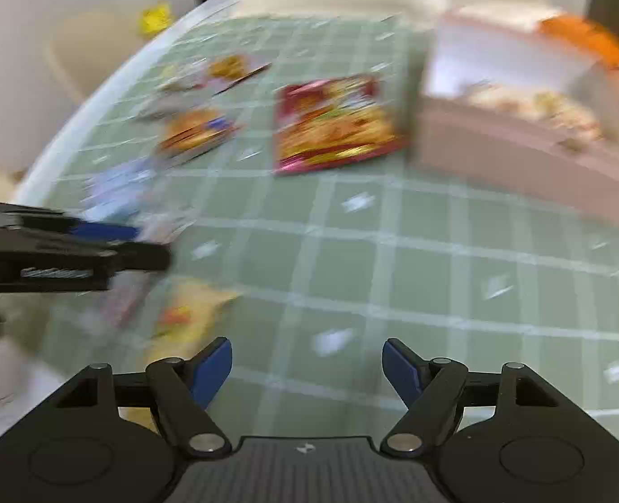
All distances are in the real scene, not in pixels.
What distance is there between the spot at <178, 195> and the spot at <269, 463>?
=> About 25.4cm.
From where this photo was taken, how far away is the spot at <430, 435>?
=> About 5.7cm.
What is the depth separation between the spot at <567, 387> and the spot at <258, 89>, the farther of the two?
=> About 19.7cm.
how much farther is the spot at <178, 195> compared to the spot at <269, 463>
=> About 21.6cm.
What is the distance between the camera and the spot at <353, 392>?
=> About 16.5cm.
How far back from the lens is the spot at <486, 414>?
=> About 13.5cm.
